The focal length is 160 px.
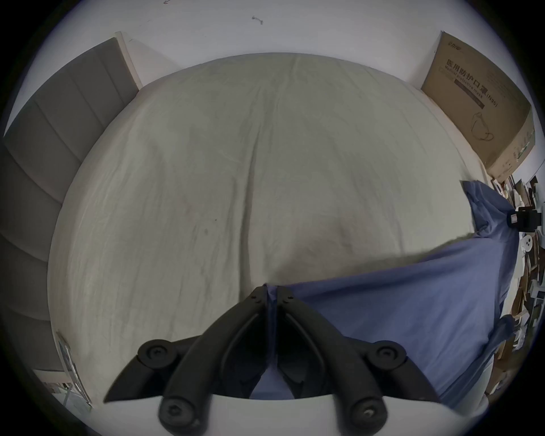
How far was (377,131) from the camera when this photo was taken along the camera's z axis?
19.3 cm

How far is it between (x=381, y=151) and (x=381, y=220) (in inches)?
4.24

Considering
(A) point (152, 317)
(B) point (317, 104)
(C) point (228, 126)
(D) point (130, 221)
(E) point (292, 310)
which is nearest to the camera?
(E) point (292, 310)

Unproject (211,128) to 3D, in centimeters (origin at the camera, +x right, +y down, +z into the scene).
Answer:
(-8.6, -12.9, 19.6)

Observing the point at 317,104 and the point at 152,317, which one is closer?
the point at 152,317

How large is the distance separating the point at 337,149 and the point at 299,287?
16.0 centimetres

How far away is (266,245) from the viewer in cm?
13.3

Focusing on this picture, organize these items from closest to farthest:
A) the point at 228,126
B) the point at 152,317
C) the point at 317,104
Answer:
the point at 152,317, the point at 228,126, the point at 317,104

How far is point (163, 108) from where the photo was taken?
0.811 ft

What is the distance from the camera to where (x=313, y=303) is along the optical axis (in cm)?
12.3

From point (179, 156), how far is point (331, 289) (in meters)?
0.23

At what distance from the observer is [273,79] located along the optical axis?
266 millimetres

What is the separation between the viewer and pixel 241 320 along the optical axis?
6.6 cm

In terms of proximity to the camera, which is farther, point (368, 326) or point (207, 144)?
point (207, 144)

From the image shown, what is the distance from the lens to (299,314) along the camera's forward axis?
70 millimetres

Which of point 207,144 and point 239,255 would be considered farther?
point 207,144

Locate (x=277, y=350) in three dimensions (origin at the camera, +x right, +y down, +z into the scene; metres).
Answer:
(0.003, 0.083, 0.080)

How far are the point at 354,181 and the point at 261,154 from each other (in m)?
0.11

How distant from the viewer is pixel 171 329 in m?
0.10

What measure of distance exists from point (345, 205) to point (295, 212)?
0.05 metres

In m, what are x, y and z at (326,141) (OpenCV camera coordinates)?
(0.067, -0.097, 0.179)

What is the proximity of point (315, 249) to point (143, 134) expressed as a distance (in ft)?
1.14

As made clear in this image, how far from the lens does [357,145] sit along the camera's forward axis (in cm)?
17.8
